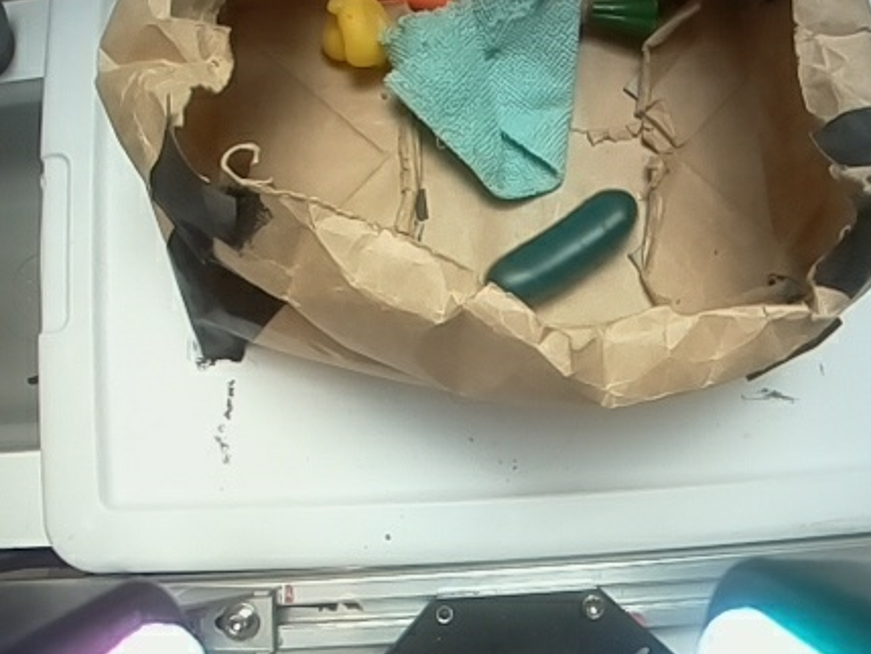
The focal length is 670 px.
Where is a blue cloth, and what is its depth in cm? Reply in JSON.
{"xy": [486, 66], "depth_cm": 27.4}
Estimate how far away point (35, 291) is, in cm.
30.6
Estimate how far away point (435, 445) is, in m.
0.28
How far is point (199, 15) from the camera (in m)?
0.20
